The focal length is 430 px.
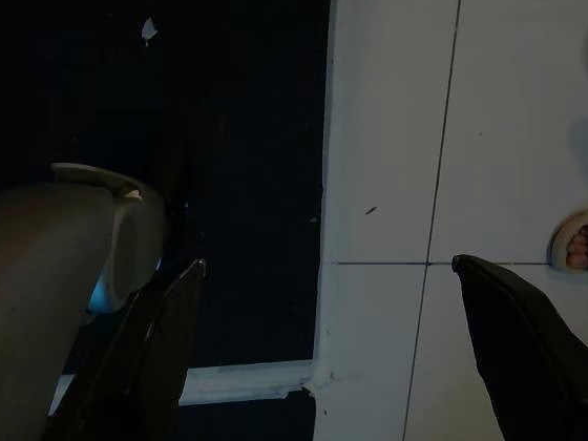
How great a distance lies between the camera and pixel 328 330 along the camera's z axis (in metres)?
0.692

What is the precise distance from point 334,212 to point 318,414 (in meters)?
0.352

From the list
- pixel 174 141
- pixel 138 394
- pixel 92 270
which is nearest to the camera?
pixel 138 394

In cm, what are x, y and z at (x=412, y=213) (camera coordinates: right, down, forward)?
(18.5, -1.1, 66.8)

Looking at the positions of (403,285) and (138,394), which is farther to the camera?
(403,285)

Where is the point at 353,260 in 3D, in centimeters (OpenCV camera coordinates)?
(9.3, 6.3, 67.0)

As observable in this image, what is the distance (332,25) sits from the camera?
56.2cm

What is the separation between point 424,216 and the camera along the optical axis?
0.673 meters

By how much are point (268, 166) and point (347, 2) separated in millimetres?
243

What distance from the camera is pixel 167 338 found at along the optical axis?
84 millimetres

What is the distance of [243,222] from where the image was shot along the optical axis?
0.619m

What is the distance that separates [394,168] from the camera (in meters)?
0.642

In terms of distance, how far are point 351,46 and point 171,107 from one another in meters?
0.258

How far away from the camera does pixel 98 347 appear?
0.246 feet

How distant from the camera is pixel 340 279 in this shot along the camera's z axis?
2.209 ft

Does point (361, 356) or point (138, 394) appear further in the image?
point (361, 356)

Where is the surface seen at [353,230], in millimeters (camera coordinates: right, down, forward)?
(91, 15, 656)

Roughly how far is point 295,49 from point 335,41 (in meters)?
0.057

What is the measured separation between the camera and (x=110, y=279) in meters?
0.224

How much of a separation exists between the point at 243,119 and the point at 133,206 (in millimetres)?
326

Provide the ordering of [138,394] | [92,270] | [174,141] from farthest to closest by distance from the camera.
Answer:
[174,141], [92,270], [138,394]

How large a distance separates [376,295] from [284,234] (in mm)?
188
